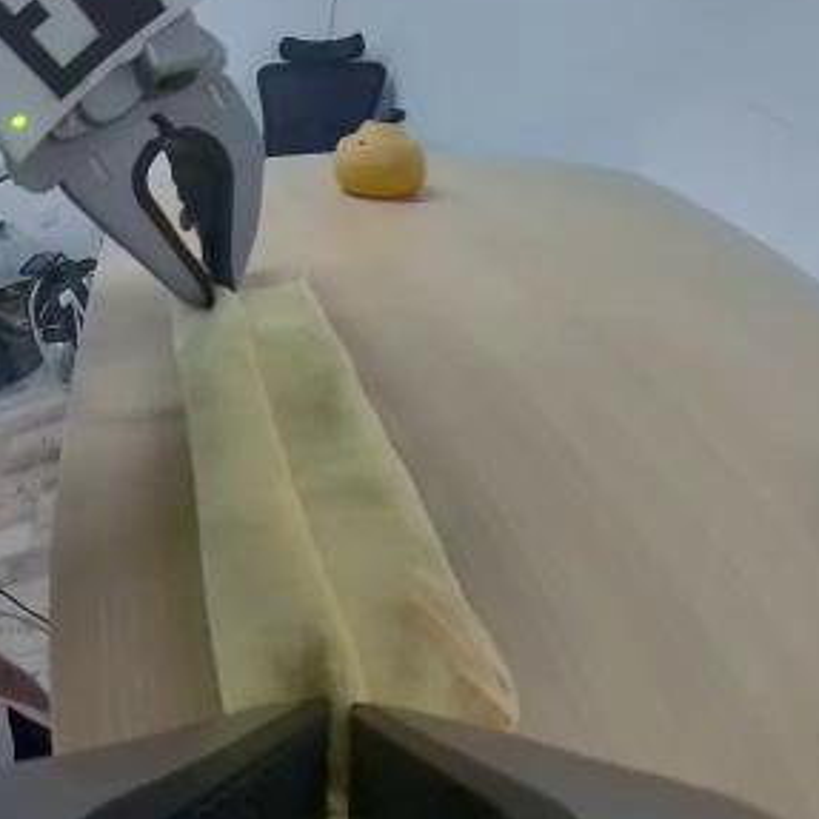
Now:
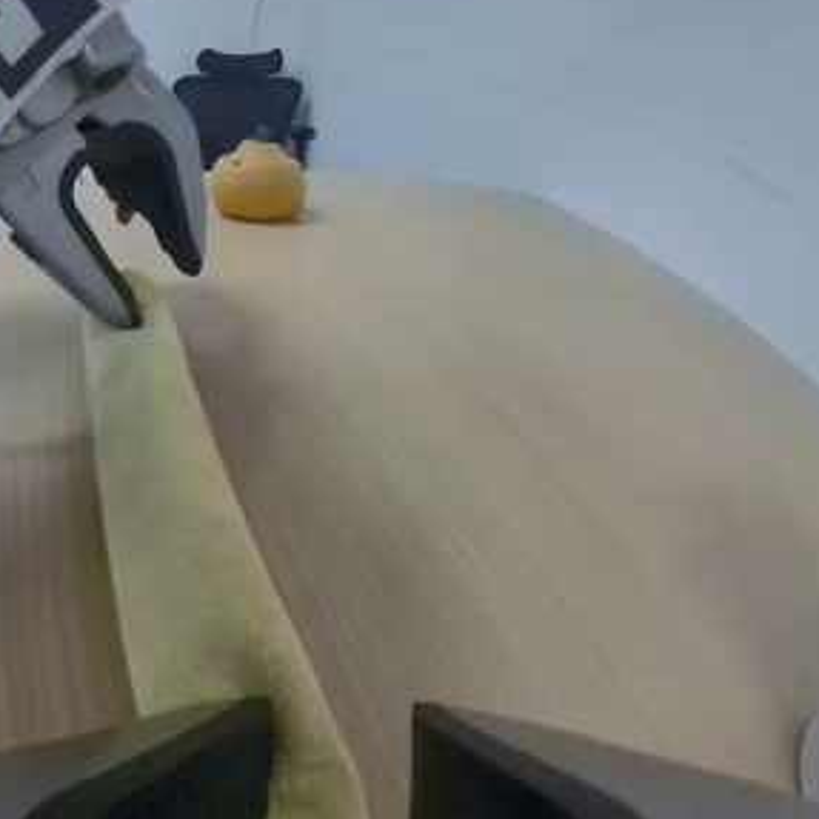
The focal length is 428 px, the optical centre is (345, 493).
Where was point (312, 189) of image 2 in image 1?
[431, 167]
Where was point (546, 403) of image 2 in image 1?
[676, 371]
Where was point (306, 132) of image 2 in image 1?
[396, 115]
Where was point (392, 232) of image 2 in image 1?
[508, 209]
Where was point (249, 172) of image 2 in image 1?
[374, 151]
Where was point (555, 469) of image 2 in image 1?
[690, 429]
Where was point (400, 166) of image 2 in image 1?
[491, 146]
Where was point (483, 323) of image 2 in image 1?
[609, 296]
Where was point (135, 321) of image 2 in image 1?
moved
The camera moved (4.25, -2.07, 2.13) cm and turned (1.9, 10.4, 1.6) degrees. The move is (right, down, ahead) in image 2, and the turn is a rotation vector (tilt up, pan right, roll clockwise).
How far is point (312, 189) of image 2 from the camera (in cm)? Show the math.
In image 1: (431, 167)
Lens distortion: too large to triangulate
Depth ≈ 49.8 cm
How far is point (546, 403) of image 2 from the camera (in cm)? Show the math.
In image 1: (676, 371)
Lens distortion: too large to triangulate
Depth ≈ 25.2 cm
